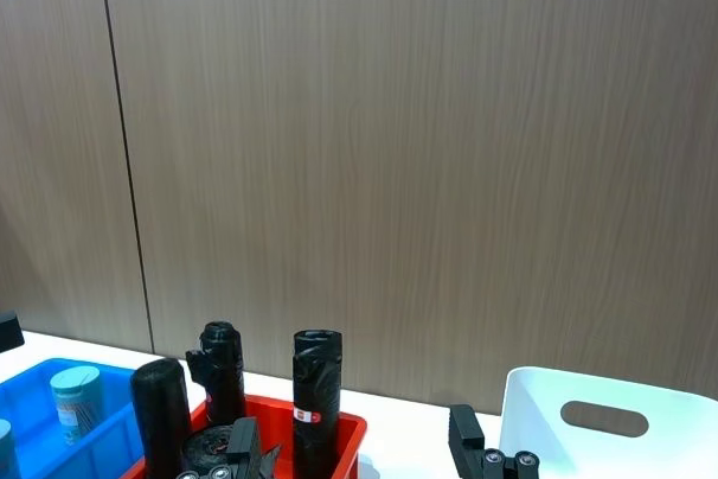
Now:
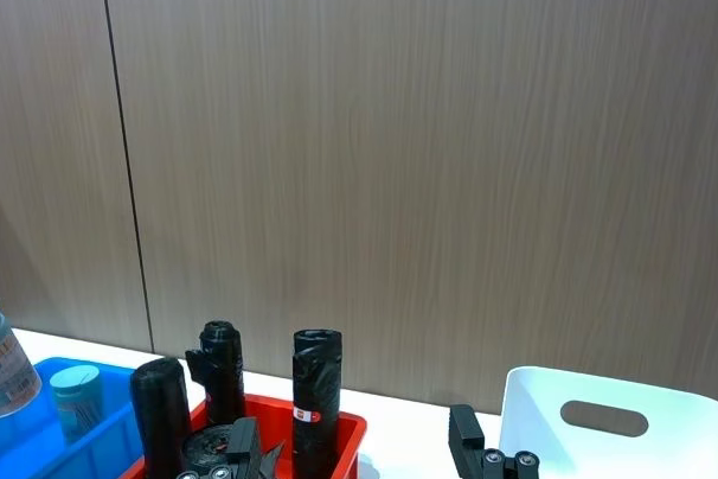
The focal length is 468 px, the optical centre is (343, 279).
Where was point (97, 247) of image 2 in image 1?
[97, 247]
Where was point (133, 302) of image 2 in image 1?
[133, 302]
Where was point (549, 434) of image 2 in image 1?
[549, 434]
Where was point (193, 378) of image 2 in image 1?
[194, 379]
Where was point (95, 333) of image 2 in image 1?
[95, 333]
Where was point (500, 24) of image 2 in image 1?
[500, 24]
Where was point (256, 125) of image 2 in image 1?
[256, 125]
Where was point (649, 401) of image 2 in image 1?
[650, 401]
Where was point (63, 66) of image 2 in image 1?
[63, 66]
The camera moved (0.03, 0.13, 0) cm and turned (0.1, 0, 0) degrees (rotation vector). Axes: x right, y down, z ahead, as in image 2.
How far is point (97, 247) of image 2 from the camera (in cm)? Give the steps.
Match in image 1: (97, 247)
Lens distortion: small
Corrected for the turn = (97, 247) rotated by (-0.1, 0, 0) degrees = (97, 248)
Disparity in y = 248 - 247 = 1 px, too small to triangulate
Estimated depth ≈ 71.4 cm
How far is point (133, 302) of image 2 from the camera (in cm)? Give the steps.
Match in image 1: (133, 302)
Lens distortion: small
Corrected for the turn = (133, 302) rotated by (-0.1, 0, 0) degrees = (133, 303)
Disparity in y = 303 - 302 = 1 px, too small to triangulate
Estimated depth ≈ 72.6 cm
